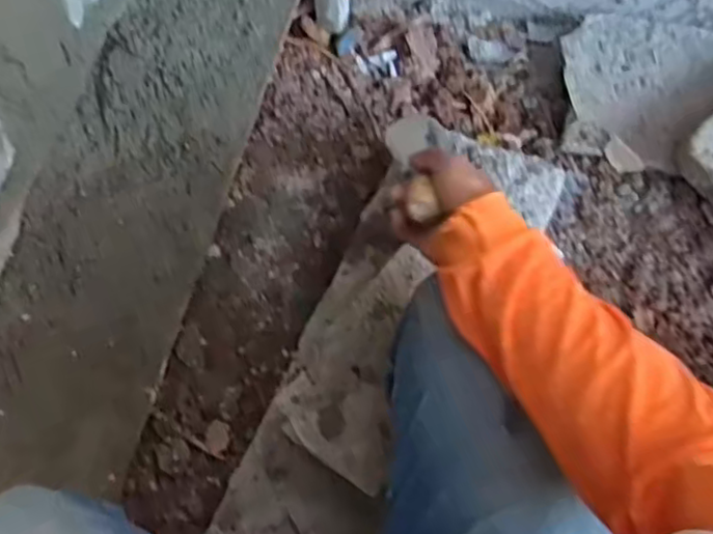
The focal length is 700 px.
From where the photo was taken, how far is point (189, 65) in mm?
937

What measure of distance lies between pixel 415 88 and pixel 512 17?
0.639 ft

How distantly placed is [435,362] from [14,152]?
60.5 centimetres

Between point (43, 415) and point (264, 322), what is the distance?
0.950 ft

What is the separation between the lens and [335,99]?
40.41 inches

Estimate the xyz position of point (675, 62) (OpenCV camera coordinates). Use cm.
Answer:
(43.6, -28.6, 97.9)

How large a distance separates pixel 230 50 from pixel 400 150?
354mm

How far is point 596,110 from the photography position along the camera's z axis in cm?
99.8

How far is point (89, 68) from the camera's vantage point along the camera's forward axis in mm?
946

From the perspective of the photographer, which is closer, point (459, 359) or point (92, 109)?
point (459, 359)

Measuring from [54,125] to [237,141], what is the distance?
24.8cm

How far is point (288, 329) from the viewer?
0.923 meters

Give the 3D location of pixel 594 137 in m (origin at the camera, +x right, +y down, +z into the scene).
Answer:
(0.321, -0.181, 0.973)

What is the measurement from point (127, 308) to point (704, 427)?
2.122ft

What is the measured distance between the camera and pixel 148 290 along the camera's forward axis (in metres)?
0.867

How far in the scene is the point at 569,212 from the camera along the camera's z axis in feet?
3.211

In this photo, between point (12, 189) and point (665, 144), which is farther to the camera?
point (665, 144)

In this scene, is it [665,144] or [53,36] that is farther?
[665,144]

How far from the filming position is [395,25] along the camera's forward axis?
1061 mm

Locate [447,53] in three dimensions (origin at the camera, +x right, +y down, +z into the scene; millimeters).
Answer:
(141, -340, 1092)

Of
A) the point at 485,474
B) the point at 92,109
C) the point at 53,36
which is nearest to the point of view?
the point at 485,474

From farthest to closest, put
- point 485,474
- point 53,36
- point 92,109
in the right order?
point 92,109
point 53,36
point 485,474

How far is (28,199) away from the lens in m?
0.917
